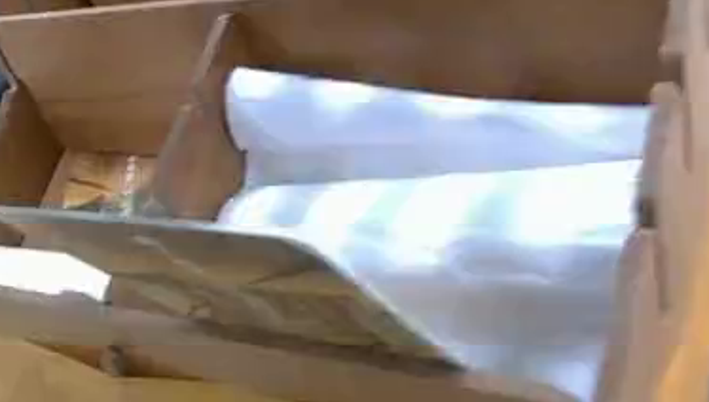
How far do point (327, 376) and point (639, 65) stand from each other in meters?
0.082

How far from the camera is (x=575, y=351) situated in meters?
0.149

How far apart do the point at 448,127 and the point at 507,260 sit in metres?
0.031

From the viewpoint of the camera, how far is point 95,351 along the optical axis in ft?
0.575

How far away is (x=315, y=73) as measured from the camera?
7.62 inches

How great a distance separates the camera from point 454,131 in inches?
6.59

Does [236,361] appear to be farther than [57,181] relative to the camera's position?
No

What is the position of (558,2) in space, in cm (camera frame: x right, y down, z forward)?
(3.7, -3.7, 15.8)

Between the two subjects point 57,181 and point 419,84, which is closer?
point 419,84

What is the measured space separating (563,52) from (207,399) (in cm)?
9.7

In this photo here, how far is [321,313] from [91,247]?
0.034m

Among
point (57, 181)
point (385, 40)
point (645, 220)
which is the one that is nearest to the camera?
point (645, 220)

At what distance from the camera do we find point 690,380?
15.1 cm

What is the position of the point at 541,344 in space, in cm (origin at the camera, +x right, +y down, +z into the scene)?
(3.2, 2.5, 15.1)

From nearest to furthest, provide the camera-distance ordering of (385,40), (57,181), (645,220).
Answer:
(645,220)
(385,40)
(57,181)

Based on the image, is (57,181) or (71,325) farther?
(57,181)

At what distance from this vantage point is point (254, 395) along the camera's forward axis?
6.03 inches

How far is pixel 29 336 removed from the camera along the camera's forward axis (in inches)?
7.35

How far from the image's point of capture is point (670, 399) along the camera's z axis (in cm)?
13.8

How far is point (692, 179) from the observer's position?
0.472 ft

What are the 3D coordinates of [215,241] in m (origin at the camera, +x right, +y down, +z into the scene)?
(-0.016, 0.005, 0.095)

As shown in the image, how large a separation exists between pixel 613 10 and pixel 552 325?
58mm

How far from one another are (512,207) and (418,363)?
0.041 meters
